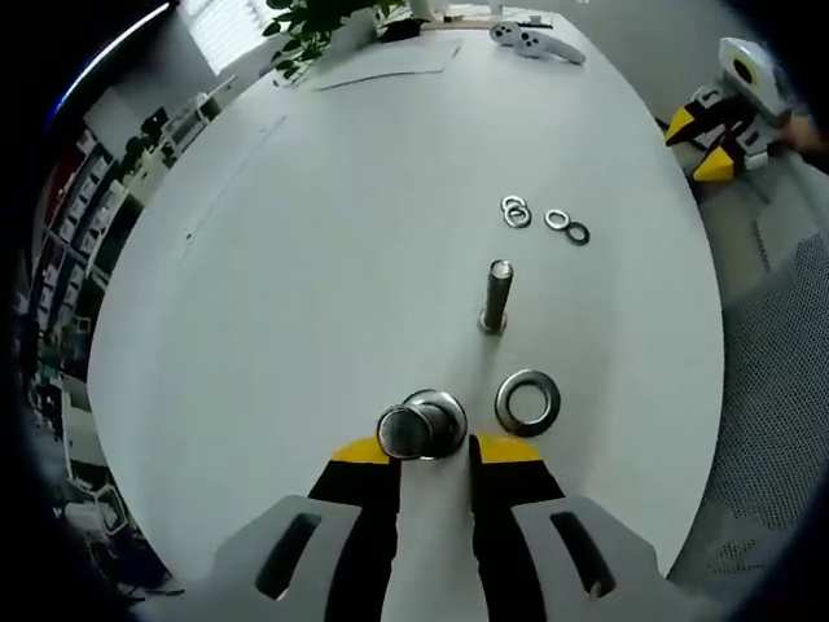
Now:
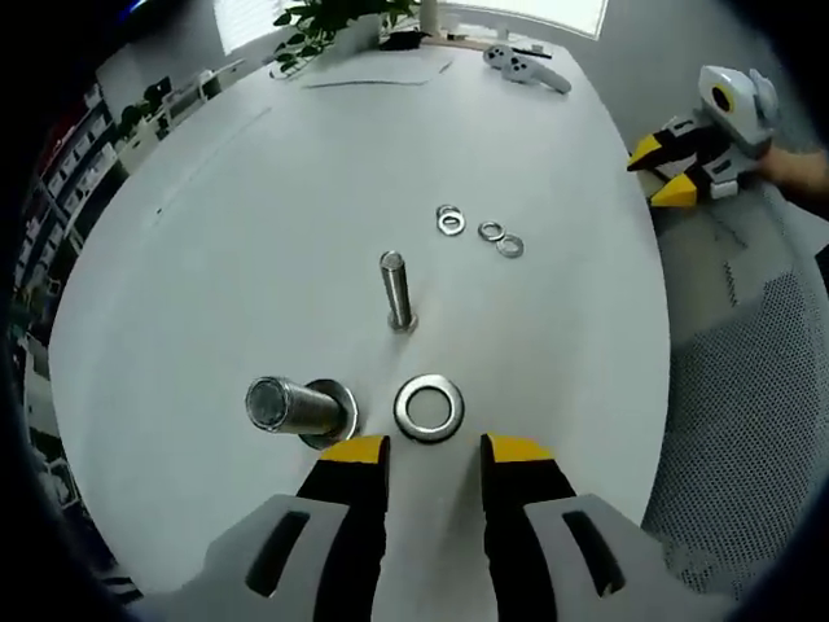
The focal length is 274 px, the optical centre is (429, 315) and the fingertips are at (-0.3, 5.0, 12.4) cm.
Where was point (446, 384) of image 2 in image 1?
[542, 377]
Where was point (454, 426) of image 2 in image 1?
[550, 418]
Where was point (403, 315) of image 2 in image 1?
[498, 317]
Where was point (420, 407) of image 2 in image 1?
[519, 402]
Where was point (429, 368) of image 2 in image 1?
[524, 364]
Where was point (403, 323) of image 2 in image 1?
[497, 325]
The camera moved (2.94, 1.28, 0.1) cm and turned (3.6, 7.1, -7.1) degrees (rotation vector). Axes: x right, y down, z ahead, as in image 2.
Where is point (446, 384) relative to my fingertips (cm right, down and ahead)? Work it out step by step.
Match in image 1: (542, 377)
Lens distortion: too large to triangulate
Depth by eye ≈ 14.0 cm
Right of the camera = (x − centre x) × depth ÷ focal length = (446 − 429) × 14.0 ÷ 274 = 0.9 cm
Down from the camera = (y − centre y) × depth ÷ focal length = (384 − 315) × 14.0 ÷ 274 = 3.5 cm
From the fingertips = (right, down, depth) − fingertips = (0.9, 3.5, 14.0) − (-0.3, 5.0, 12.4) = (1.2, -1.5, 1.6) cm
Between the fingers? no
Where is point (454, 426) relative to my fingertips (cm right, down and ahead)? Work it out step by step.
Match in image 1: (550, 418)
Lens distortion: too large to triangulate
Depth by eye ≈ 13.1 cm
Right of the camera ≈ 1.3 cm
Down from the camera ≈ 5.6 cm
From the fingertips = (right, down, depth) − fingertips = (1.3, 5.6, 13.1) − (-0.3, 5.0, 12.4) = (1.6, 0.6, 0.7) cm
Between the fingers? maybe
